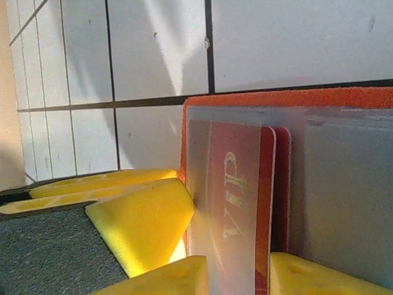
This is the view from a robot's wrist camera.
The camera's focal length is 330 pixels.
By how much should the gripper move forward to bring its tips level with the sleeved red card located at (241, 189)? 0.6 inches
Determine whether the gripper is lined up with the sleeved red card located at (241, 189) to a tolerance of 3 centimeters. yes
